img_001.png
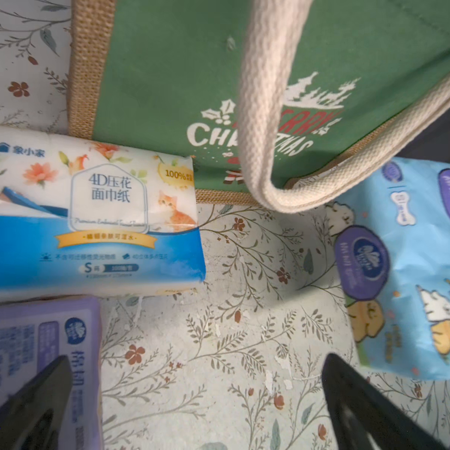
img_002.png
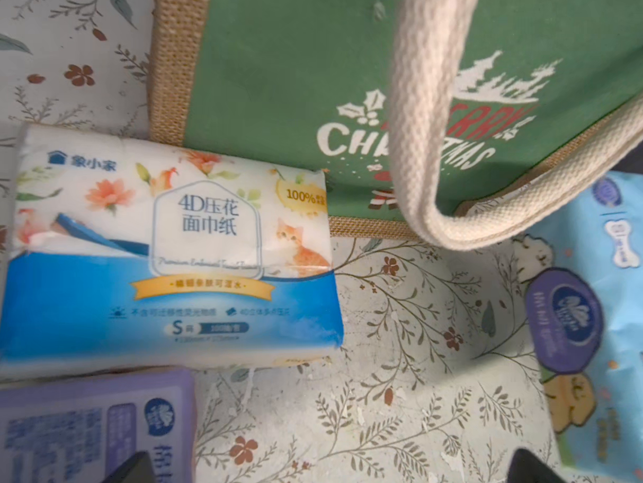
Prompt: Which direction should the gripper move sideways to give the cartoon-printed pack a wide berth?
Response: Left.

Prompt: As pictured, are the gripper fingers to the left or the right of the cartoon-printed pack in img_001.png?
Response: Left.

